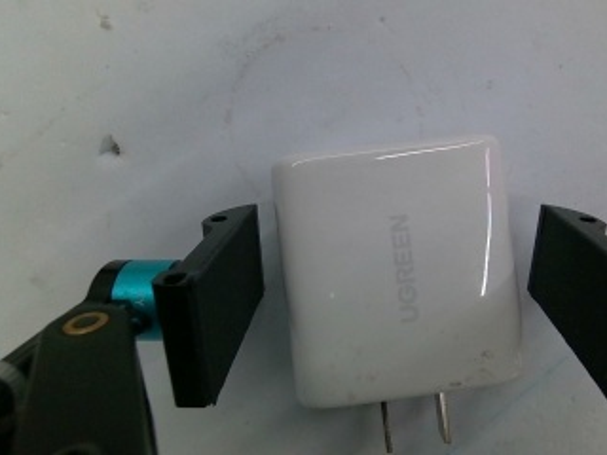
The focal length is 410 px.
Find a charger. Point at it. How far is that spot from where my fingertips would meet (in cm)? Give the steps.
Where the fingertips would meet: at (395, 254), depth: about 11.4 cm
Charger: at (391, 213), depth: about 7.7 cm
Forward = object depth - fingertip depth = 7.7 - 11.4 = -3.7 cm
Right of the fingertips: about -0.4 cm
Down from the fingertips: about -1.0 cm
Total distance = sqrt(forward^2 + right^2 + down^2) = sqrt((-3.7)^2 + (-0.4)^2 + (-1.0)^2) = 3.9 cm
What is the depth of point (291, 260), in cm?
7.7
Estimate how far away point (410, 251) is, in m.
0.077
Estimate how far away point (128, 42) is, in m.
0.104
